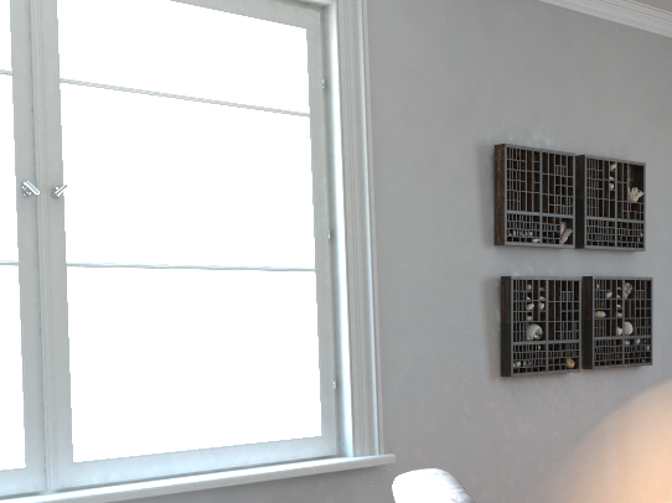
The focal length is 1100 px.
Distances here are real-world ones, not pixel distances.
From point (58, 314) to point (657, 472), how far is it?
3149 millimetres

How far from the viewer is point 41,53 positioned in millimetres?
3347

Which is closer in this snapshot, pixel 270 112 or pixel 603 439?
pixel 270 112

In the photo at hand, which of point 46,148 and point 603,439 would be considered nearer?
point 46,148

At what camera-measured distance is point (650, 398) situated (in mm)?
5188

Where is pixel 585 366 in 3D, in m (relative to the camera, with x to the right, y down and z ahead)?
(1.11, 0.51, 4.85)

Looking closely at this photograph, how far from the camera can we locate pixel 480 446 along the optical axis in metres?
4.39

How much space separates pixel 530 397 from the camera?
15.1ft

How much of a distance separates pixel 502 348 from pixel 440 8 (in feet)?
4.57

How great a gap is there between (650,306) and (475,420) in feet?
4.10

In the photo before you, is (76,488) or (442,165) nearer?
(76,488)

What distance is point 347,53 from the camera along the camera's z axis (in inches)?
161

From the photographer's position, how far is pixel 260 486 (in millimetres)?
3671

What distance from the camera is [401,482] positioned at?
315cm

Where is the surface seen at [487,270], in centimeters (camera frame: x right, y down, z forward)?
(62, 8, 451)

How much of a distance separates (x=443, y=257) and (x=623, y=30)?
170cm

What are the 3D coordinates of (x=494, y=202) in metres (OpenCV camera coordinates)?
(0.65, -0.20, 4.57)

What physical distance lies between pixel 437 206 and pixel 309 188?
60 centimetres

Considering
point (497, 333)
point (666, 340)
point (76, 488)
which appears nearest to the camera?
point (76, 488)

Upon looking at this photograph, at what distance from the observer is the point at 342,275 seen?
3.99 meters

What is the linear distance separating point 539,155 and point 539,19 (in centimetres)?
64

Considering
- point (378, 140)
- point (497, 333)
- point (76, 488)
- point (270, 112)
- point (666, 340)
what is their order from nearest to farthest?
1. point (76, 488)
2. point (270, 112)
3. point (378, 140)
4. point (497, 333)
5. point (666, 340)

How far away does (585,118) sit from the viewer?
16.5 feet
